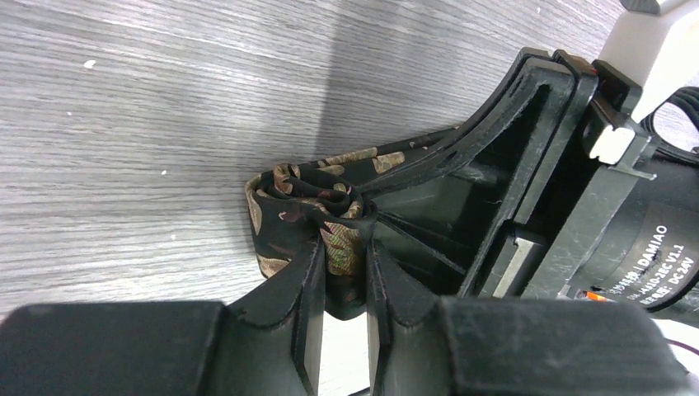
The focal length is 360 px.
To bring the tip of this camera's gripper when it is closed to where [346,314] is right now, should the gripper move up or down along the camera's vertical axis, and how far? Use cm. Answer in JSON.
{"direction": "down", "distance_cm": 2.7}

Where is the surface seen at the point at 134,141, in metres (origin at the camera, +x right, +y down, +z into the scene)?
(-0.083, -0.023, 0.137)

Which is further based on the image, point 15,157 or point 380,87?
point 380,87

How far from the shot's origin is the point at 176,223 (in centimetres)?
15.7

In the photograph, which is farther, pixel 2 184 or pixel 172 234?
pixel 172 234

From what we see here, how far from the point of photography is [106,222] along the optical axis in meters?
0.142

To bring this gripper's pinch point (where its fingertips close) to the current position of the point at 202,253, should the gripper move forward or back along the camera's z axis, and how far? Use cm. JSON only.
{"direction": "forward", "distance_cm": 2.0}

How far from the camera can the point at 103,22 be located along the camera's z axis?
0.119 m

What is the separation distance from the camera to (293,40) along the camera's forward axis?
0.515 feet

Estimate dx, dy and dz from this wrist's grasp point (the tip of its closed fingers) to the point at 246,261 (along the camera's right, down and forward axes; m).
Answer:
(-0.051, 0.014, 0.035)

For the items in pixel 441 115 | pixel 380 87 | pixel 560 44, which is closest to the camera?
pixel 380 87

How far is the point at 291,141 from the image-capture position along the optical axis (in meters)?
0.174

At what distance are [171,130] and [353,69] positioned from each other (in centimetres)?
9.0

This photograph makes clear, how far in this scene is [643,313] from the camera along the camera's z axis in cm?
3.5

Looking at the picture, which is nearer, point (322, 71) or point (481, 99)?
point (322, 71)

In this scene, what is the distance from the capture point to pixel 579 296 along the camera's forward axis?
0.129 metres

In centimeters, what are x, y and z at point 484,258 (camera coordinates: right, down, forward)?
(4.9, 2.1, 12.8)

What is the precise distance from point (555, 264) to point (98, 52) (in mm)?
168

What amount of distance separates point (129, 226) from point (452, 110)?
0.191 meters

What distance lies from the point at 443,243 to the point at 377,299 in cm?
7.5

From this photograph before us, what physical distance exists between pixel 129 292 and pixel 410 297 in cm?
13.6

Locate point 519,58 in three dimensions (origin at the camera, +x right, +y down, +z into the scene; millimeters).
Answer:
(62, -51, 128)

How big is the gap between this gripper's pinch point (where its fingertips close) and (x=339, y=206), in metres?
0.017

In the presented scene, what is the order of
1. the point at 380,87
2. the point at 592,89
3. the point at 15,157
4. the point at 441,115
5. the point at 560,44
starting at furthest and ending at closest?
1. the point at 560,44
2. the point at 441,115
3. the point at 380,87
4. the point at 15,157
5. the point at 592,89

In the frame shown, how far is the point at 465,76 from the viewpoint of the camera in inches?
8.80

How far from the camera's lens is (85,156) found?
130 millimetres
